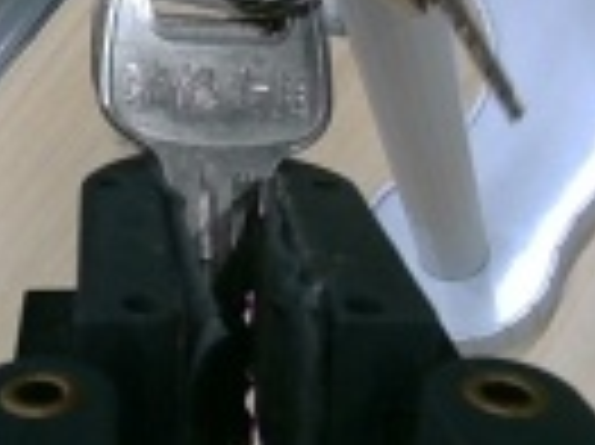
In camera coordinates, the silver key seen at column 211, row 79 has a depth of 12 cm.
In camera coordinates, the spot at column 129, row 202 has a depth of 10 cm.
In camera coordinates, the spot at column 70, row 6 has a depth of 40 cm.
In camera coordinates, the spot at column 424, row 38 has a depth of 21 cm.
